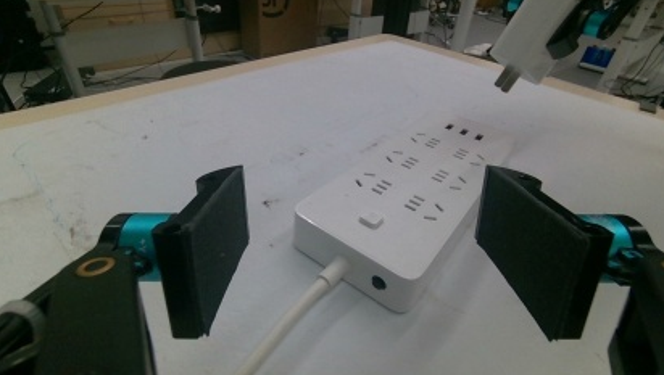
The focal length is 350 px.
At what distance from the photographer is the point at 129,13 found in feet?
6.510

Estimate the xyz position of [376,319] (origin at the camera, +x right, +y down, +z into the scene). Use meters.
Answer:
(0.025, 0.073, 0.194)

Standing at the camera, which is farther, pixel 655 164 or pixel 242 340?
pixel 655 164

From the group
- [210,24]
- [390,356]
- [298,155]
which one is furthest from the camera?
[210,24]

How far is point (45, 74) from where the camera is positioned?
2159mm

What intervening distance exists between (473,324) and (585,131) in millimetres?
344

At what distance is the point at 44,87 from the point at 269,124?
2.164 metres

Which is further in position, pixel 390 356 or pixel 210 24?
pixel 210 24

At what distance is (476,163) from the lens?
0.906 feet

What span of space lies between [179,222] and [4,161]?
1.055ft

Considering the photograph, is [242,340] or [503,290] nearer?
[242,340]

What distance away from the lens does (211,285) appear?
0.267 feet

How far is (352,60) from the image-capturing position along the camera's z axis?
56.8 centimetres

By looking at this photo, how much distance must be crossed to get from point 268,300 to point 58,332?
156mm

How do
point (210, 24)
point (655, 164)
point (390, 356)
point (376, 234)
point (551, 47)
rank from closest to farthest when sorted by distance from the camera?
point (390, 356) → point (376, 234) → point (551, 47) → point (655, 164) → point (210, 24)

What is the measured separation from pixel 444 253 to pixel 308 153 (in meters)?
0.162

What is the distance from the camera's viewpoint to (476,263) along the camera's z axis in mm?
232

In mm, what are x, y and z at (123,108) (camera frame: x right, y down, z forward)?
(-226, -86, 377)

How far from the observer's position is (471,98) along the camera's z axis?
1.532 ft

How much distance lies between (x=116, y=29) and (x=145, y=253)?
191.2 centimetres

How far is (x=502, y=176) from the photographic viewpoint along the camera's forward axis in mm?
99

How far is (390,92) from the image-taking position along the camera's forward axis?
18.27 inches

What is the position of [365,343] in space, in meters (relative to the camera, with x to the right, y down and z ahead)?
(0.017, 0.082, 0.182)
